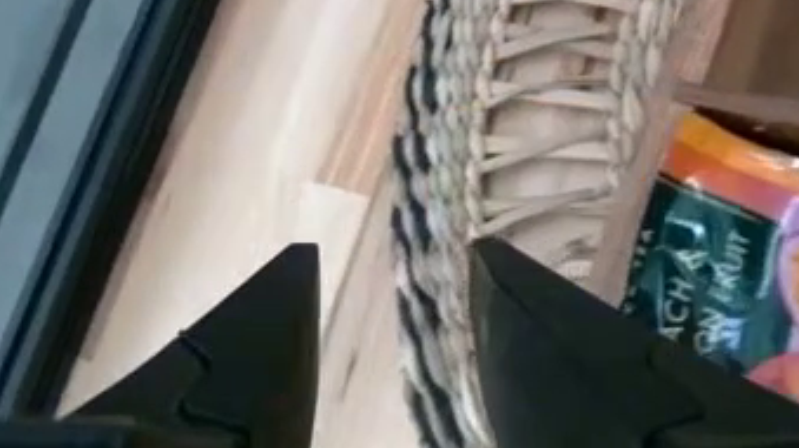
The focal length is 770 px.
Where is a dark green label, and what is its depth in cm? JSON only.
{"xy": [698, 295], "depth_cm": 13.0}
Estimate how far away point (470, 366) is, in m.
0.196
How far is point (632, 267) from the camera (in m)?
0.133
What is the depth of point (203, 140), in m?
0.278
